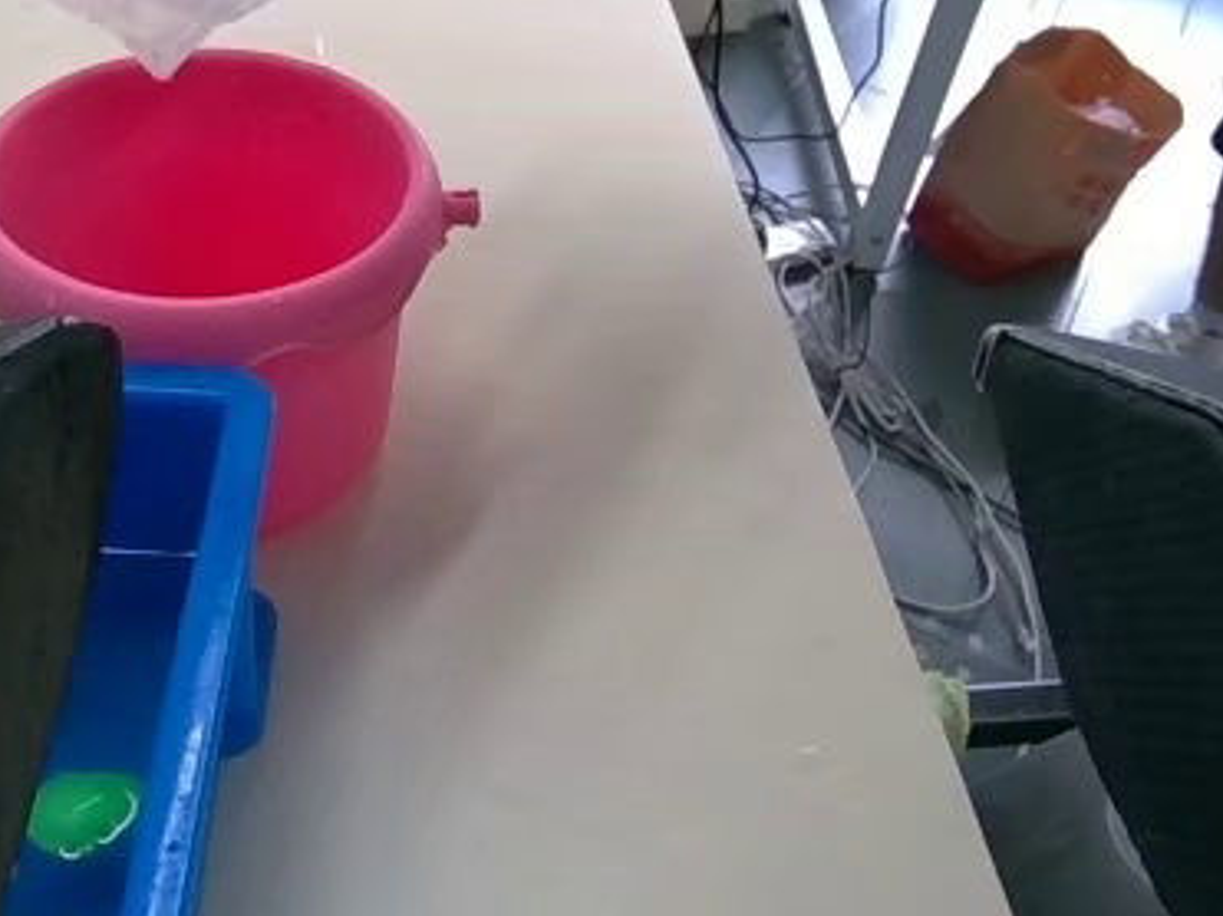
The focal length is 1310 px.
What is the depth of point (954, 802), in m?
0.30
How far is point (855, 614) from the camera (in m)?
0.34
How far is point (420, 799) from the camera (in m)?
0.29
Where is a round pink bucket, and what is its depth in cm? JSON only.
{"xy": [242, 209], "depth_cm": 36.8}
